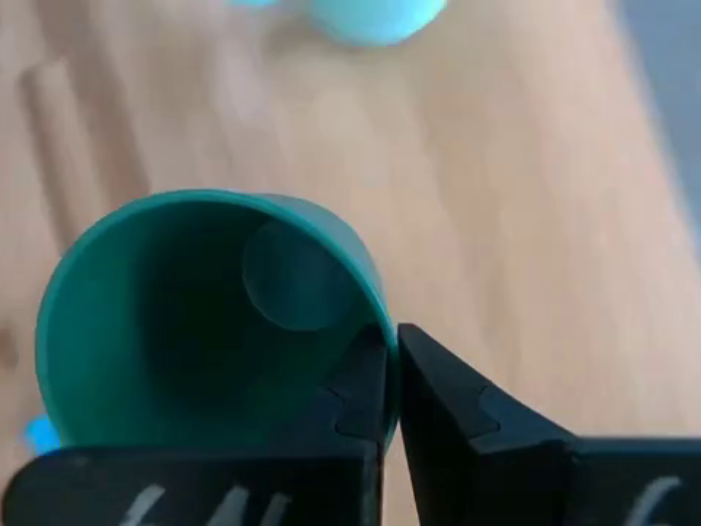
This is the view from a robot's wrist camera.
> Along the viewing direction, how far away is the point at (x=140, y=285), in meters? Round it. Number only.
0.12
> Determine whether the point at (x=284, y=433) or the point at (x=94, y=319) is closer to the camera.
point at (x=284, y=433)
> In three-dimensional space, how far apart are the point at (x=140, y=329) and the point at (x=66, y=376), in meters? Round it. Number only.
0.03
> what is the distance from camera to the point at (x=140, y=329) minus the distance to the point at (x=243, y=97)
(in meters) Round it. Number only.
-0.28
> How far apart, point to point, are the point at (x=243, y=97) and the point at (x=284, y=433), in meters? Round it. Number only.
0.39
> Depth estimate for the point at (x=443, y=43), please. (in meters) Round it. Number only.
0.25
